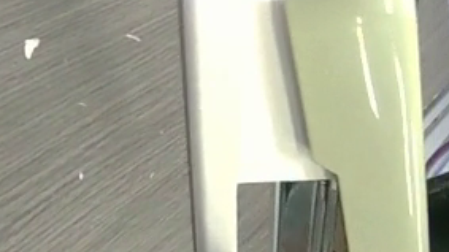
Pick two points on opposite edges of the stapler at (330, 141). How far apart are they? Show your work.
True size ≈ 4.1 cm
Edge pixels: (190, 149), (423, 136)
Size in the image = √((423 − 190)² + (149 − 136)²) = 233 px
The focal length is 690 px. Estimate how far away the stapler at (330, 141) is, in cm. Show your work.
Distance = focal length × true size / size in the image = 690 × 4.1 / 233 = 12.1 cm
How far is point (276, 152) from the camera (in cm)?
12.5
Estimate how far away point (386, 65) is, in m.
0.113
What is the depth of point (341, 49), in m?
0.112
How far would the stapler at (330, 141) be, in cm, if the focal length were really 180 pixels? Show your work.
Distance = focal length × true size / size in the image = 180 × 4.1 / 233 = 3.2 cm
